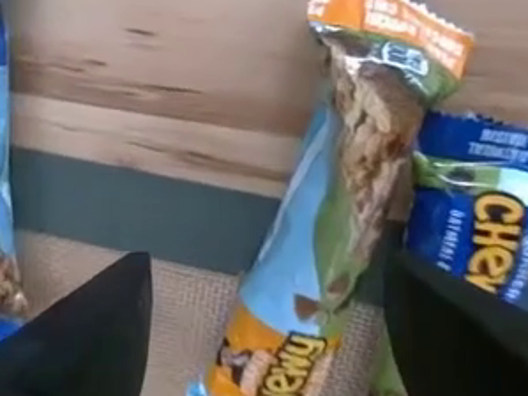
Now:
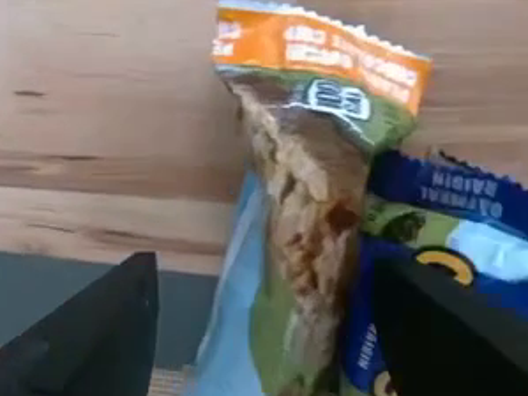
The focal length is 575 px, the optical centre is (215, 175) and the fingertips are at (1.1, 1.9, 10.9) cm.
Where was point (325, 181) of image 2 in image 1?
[389, 118]
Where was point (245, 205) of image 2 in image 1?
[313, 138]
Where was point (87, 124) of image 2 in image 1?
[187, 62]
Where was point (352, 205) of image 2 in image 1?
[407, 140]
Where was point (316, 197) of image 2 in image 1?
[381, 129]
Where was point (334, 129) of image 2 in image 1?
[399, 80]
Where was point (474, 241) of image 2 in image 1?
[512, 183]
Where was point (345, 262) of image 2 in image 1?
[394, 186]
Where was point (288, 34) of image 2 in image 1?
[368, 4]
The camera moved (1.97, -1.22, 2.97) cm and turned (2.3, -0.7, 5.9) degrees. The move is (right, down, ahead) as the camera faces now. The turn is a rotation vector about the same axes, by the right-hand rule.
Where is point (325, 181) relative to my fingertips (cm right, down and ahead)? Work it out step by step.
Match in image 1: (389, 118)
Lens distortion: small
Corrected for the turn = (389, 118) rotated by (-2.3, 0.7, -5.9) degrees = (390, 123)
Disparity in x = 390 - 325 = 65 px
Pixels from centre = 390 - 215 = 175 px
Depth = (focal length × move right - pixels from centre × move ahead) / disparity = (575 × 1.97 - 175 × 2.97) / 65 = (1132.75 - 519.75) / 65 = 613 / 65 = 9.4 cm
Right of the camera = (x - centre x) × depth / focal length = (325 - 215) × 9.4 / 575 = 1.8 cm
Down from the camera = (y - centre y) × depth / focal length = (181 - 175) × 9.4 / 575 = 0.1 cm
From the fingertips = (right, down, depth) - fingertips = (1.8, 0.1, 9.4) - (1.1, 1.9, 10.9) = (0.7, -1.8, -1.5) cm
Would the fingertips close on that exact spot? no
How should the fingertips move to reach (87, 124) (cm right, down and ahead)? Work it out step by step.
Match in image 1: (187, 62)
Lens distortion: small
Corrected for the turn = (187, 62) rotated by (-2.3, 0.7, -5.9) degrees = (184, 89)
Disparity in x = 184 - 87 = 97 px
Pixels from centre = 184 - 215 = -31 px
Depth = (focal length × move right - pixels from centre × move ahead) / disparity = (575 × 1.97 - (-31) × 2.97) / 97 = (1132.75 - (-92.07)) / 97 = 1224.82 / 97 = 12.6 cm
Right of the camera = (x - centre x) × depth / focal length = (87 - 215) × 12.6 / 575 = -2.8 cm
Down from the camera = (y - centre y) × depth / focal length = (124 - 175) × 12.6 / 575 = -1.1 cm
From the fingertips = (right, down, depth) - fingertips = (-2.8, -1.1, 12.6) - (1.1, 1.9, 10.9) = (-3.9, -3.0, 1.7) cm
Would the fingertips close on that exact spot? no
